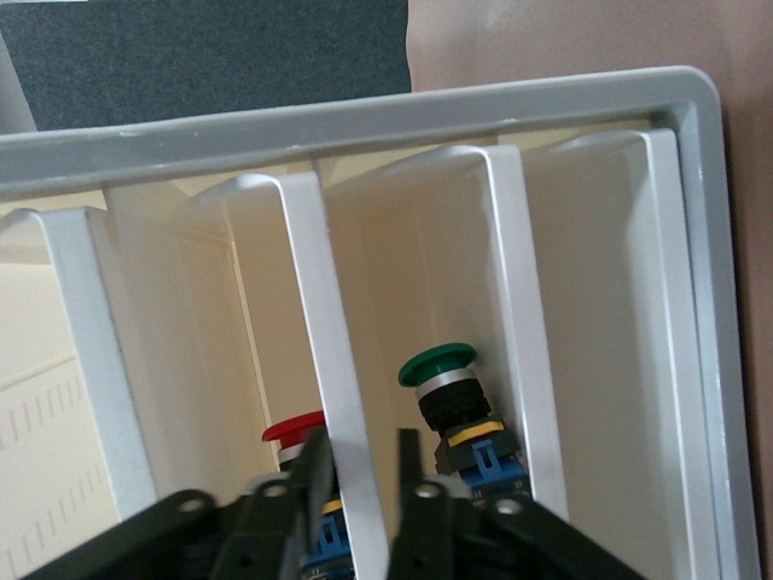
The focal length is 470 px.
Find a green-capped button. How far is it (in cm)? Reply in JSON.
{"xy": [447, 357], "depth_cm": 20.7}
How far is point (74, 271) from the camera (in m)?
0.133
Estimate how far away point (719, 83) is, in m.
0.174
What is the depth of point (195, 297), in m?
0.222
